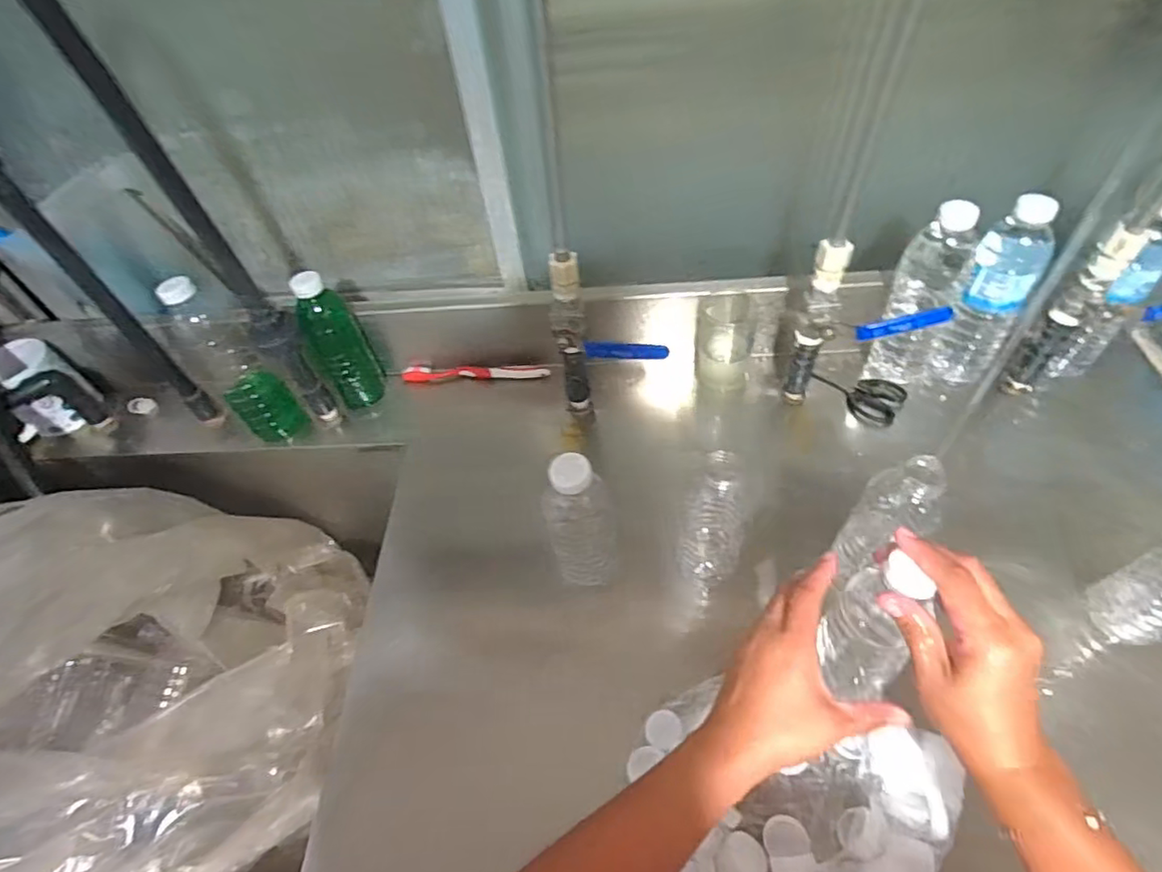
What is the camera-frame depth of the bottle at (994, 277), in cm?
62.2
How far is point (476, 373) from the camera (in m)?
0.750
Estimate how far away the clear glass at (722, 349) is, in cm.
69.4
